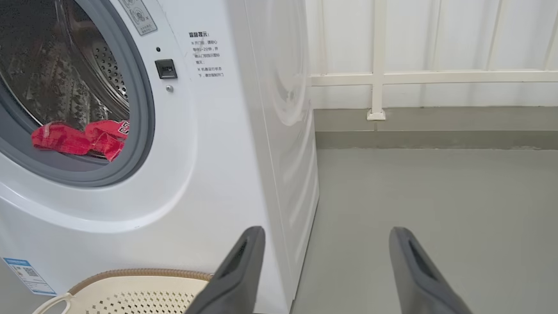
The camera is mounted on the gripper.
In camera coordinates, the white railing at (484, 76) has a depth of 1081 mm.
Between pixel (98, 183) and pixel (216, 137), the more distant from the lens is pixel (98, 183).
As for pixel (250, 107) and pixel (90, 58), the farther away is pixel (90, 58).
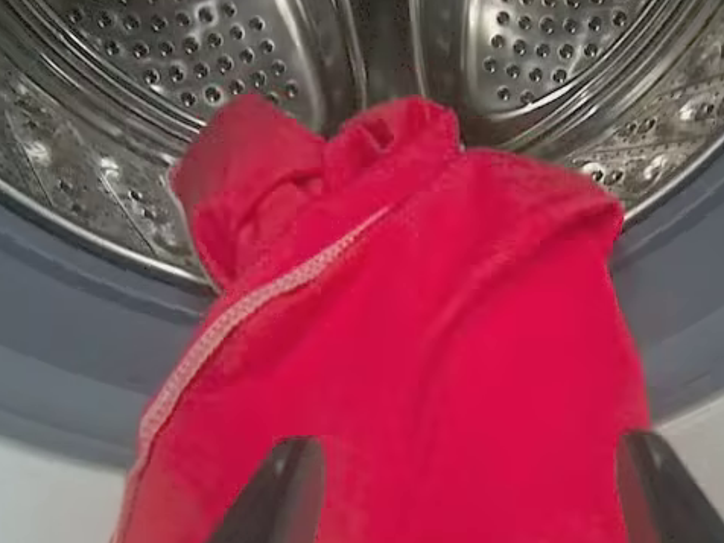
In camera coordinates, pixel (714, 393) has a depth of 192 mm.
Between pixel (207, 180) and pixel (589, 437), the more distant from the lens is pixel (207, 180).
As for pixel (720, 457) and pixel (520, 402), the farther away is pixel (720, 457).
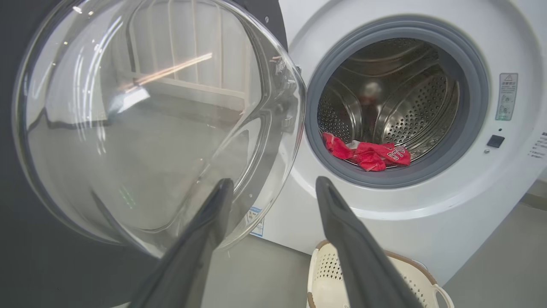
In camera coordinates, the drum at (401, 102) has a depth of 647 mm.
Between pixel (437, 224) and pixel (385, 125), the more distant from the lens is pixel (385, 125).
